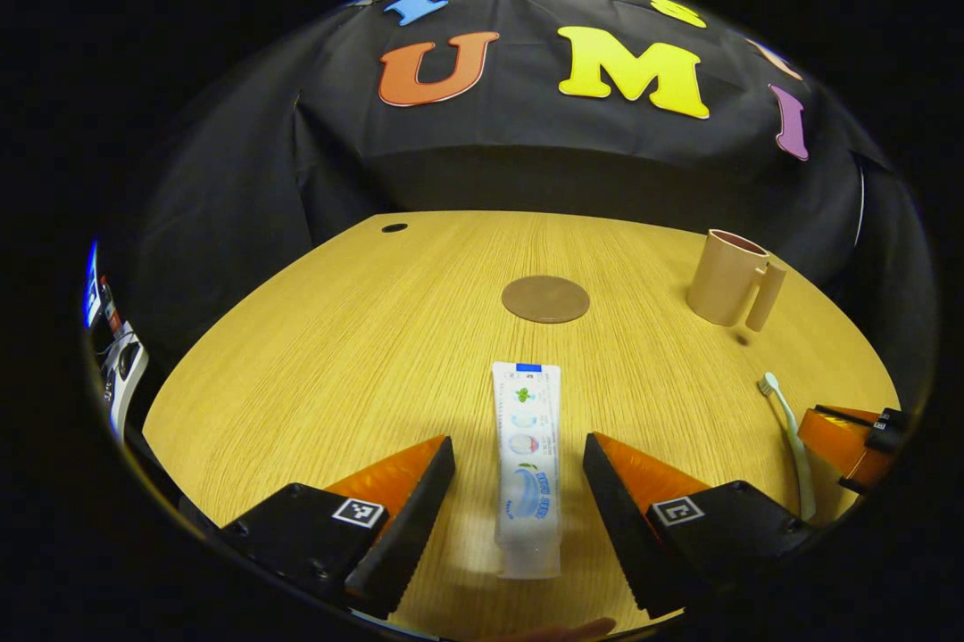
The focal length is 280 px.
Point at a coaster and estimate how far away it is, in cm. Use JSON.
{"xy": [545, 300], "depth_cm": 29.0}
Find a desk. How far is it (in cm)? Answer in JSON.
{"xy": [330, 357], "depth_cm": 20.2}
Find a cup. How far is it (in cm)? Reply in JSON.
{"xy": [727, 278], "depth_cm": 23.0}
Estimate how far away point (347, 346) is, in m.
0.216
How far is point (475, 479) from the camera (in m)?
0.136
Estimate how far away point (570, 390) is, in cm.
19.4
